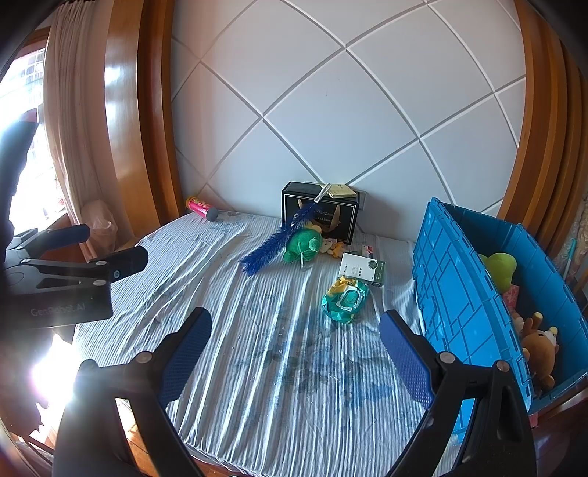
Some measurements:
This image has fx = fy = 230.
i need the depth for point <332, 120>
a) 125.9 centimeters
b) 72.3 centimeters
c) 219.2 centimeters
b)
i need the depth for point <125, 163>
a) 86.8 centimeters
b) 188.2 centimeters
a)
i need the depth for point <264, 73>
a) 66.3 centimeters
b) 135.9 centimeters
a)
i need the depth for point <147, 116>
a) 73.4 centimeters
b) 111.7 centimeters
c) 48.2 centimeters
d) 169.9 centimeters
a)
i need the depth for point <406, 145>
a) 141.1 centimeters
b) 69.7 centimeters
b)
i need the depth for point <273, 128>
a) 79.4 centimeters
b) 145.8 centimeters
a)
